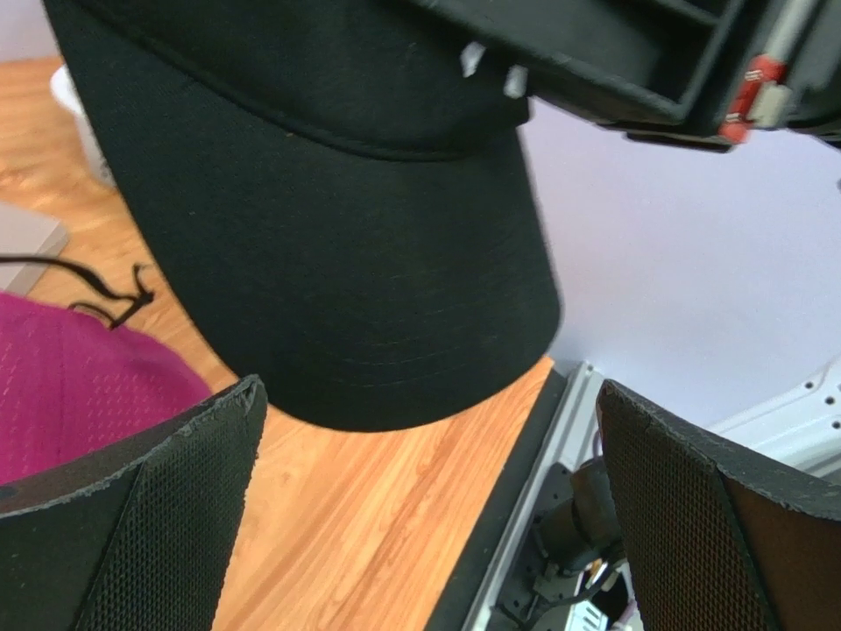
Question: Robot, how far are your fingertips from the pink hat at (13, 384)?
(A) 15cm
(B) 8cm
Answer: A

